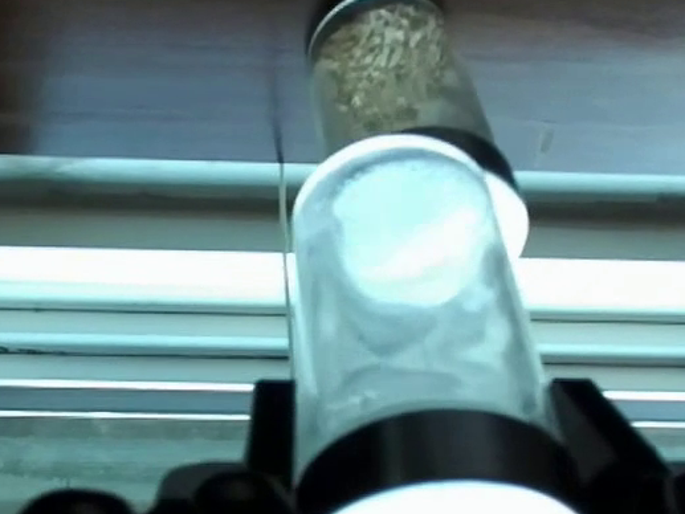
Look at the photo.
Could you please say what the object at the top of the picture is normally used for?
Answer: Storing small dry goods
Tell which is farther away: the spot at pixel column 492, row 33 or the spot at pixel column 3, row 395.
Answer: The spot at pixel column 3, row 395 is the farther one.
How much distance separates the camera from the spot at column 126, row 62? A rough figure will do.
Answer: Its depth is about 297 mm.
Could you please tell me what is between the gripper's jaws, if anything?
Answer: A clear container with a black band
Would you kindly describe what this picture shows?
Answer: Two clear cylindrical containers with black bands, the nearer one between dark gripper jaws and the farther one holding tan flakes or grains, are seen in front of pale horizontal rails or ledges.
